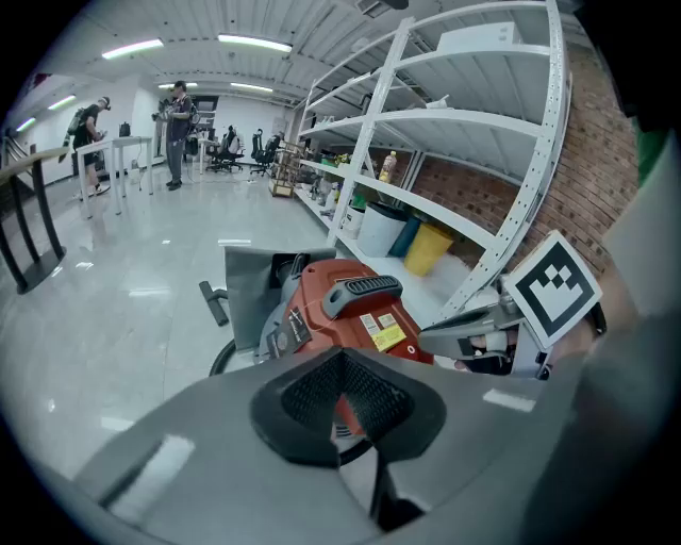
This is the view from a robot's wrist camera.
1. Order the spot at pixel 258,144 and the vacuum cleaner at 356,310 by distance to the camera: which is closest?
the vacuum cleaner at 356,310
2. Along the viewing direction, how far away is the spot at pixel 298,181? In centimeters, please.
232.0 cm
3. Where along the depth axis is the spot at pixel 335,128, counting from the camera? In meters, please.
1.259 m
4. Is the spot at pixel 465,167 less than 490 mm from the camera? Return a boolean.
false
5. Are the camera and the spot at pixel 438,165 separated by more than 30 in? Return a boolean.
true
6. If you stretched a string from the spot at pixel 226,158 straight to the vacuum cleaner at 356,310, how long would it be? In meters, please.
4.990 m
